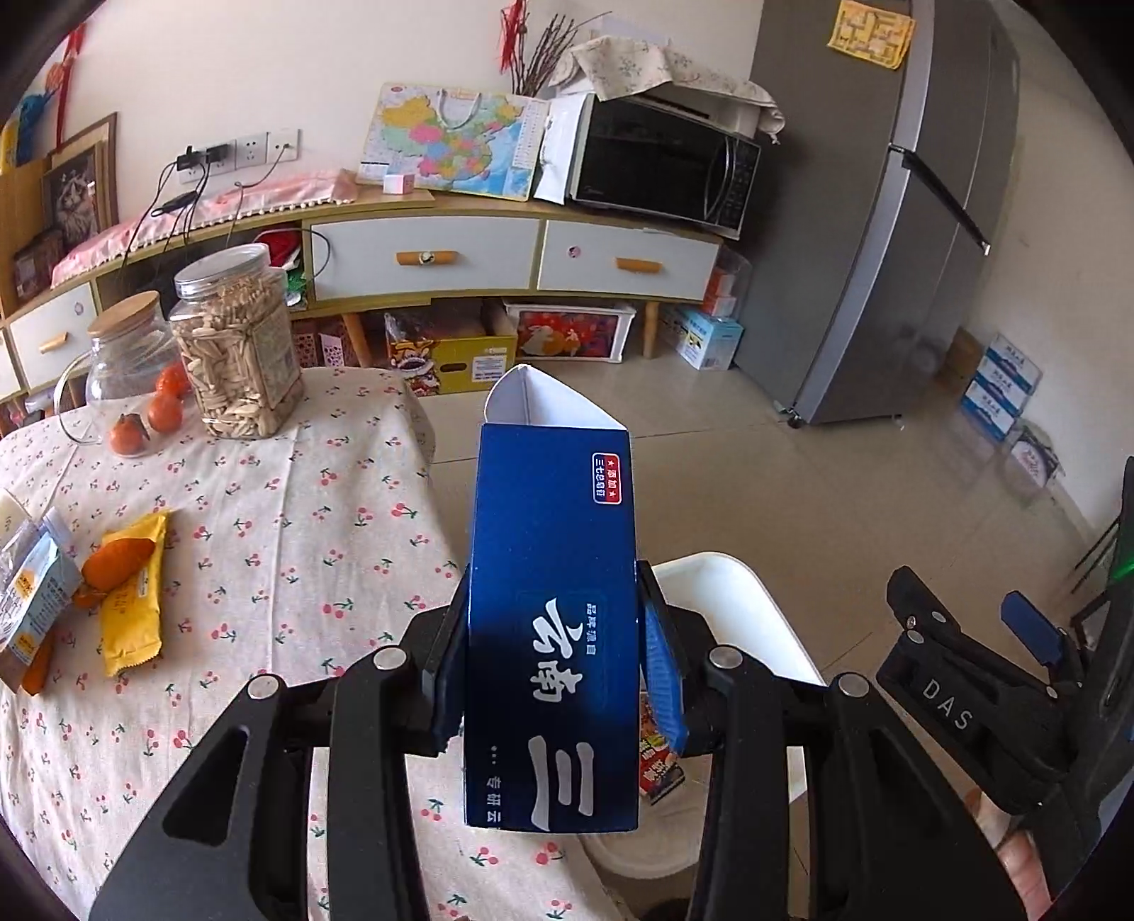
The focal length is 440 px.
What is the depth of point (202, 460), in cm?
28.0
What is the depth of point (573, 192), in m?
0.75
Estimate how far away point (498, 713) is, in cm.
8.7
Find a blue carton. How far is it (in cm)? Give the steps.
Position in the image: (553, 583)
Edge pixels: (469, 598), (637, 599)
Size in the image = sqrt((637 - 469)^2 + (599 - 598)^2) = 168 px
Actual size: about 4.0 cm
Distance = focal length * actual size / size in the image = 440 * 4.0 / 168 = 10.5 cm
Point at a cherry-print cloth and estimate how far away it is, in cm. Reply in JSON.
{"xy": [305, 545], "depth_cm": 25.0}
